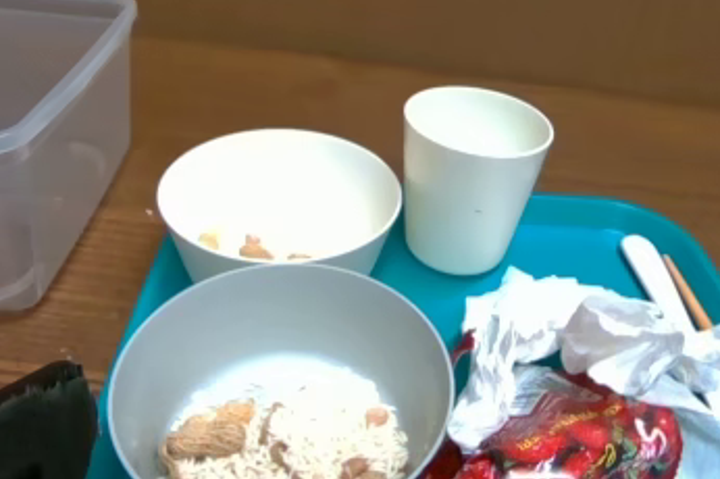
If image x increased to the left instead, would the x of the small white cup at (479, 134) minus the x of the thin wooden stick at (681, 284) be positive or negative?
positive
Is the small white cup at (479, 134) closest to the right or left edge of the photo?
right
